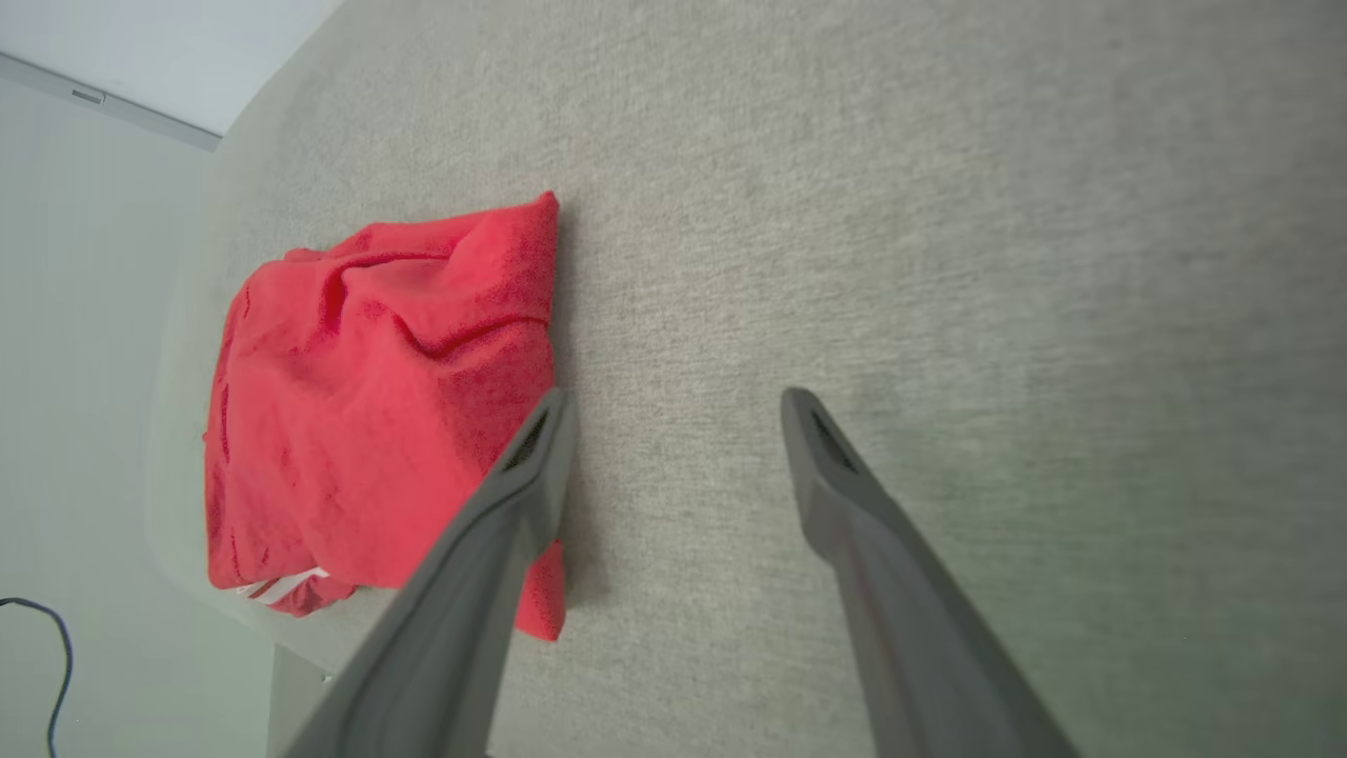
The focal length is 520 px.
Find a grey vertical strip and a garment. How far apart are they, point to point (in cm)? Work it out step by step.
Grey vertical strip: pixel (123, 112), depth: about 77.8 cm
Garment: pixel (385, 361), depth: about 16.1 cm
Difference in the image plane: about 90.0 cm
Depth difference = 77.8 - 16.1 = 61.7 cm
Distance = sqrt(difference in the image plane^2 + depth difference^2) = sqrt(90.0^2 + 61.7^2) = 109.1 cm
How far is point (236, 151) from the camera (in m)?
0.481
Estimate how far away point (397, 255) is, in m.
0.200
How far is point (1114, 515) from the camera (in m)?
0.100
